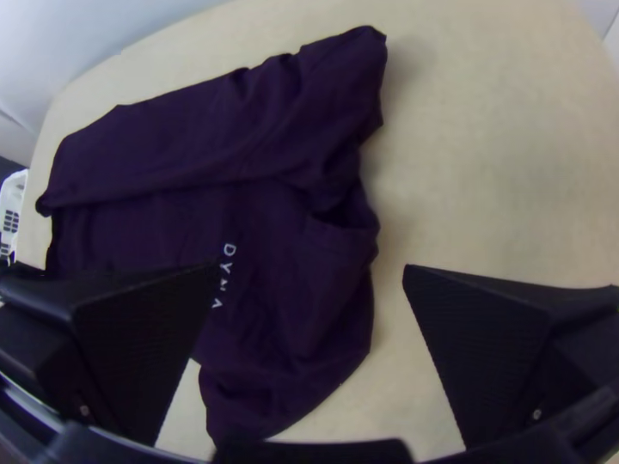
Relative to the camera, point 277,339 sits at a depth of twenty-four centimetres.
Relative to the camera, point 105,265 sits at a depth of thirty-one centimetres.
Point 505,171 appears at a camera distance of twenty-two centimetres.
In camera coordinates, point 294,135 has a depth of twenty-four centimetres.
As the crow flies, point 105,265 to point 283,398 is twenty-seven centimetres.
Relative to the camera, point 473,60 sits at a depth of twenty-four centimetres.
Of the two, point 283,398 and point 181,304, the farther is point 283,398.
